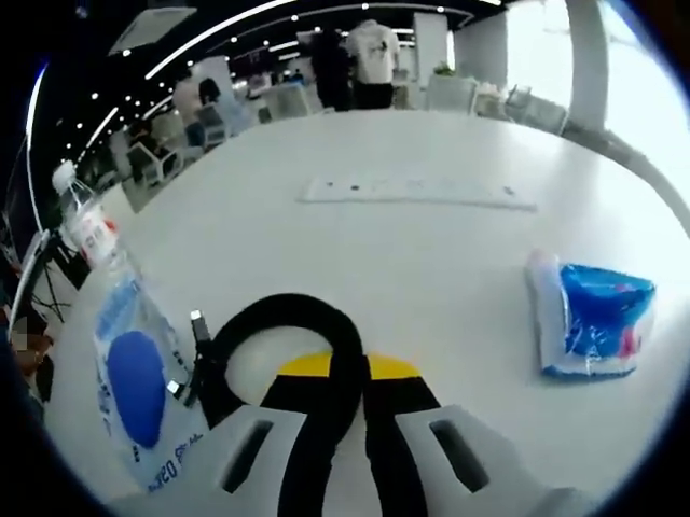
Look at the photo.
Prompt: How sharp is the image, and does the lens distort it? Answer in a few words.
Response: Somewhat soft, with strong fisheye distortion.

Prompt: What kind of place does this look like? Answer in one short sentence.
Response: It looks like an open indoor office or workspace with tables, chairs and people in the background.

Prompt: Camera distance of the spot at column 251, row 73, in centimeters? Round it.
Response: 212 centimeters

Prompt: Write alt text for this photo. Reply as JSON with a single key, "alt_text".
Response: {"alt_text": "Fisheye view from a gripper over a white table, with a looped black cable, a blue and white plastic package on each side, and a clear bottle at the left."}

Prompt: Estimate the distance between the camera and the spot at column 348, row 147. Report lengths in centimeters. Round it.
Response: 38 centimeters

